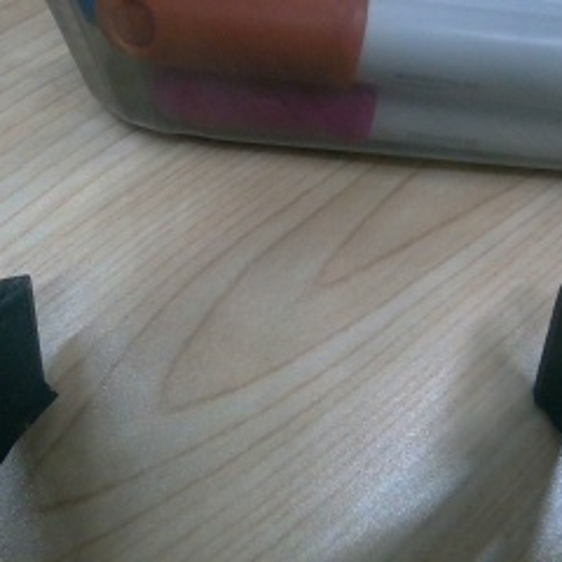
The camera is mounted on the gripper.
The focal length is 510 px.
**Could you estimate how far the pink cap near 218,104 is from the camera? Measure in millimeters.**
Somewhere near 106 millimeters.

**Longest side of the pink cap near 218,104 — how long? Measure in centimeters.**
around 4.6 centimeters

